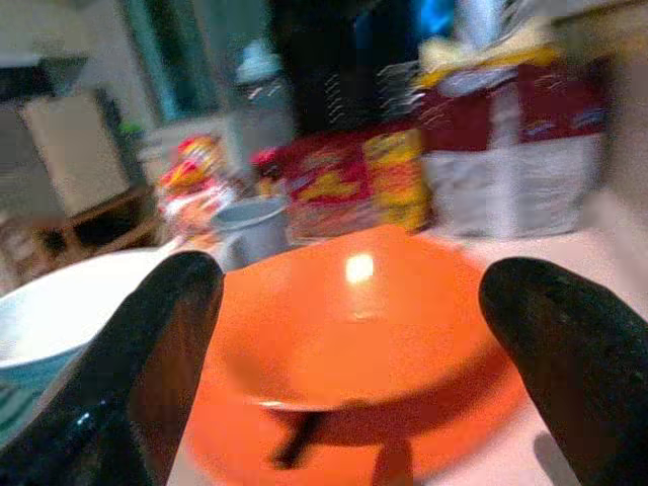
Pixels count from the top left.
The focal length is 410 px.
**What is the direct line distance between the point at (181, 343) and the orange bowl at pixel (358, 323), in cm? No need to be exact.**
about 25cm

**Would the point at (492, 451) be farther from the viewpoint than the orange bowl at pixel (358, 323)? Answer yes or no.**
no

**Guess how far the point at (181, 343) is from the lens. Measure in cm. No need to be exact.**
about 8cm

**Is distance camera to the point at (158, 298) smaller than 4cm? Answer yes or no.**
no

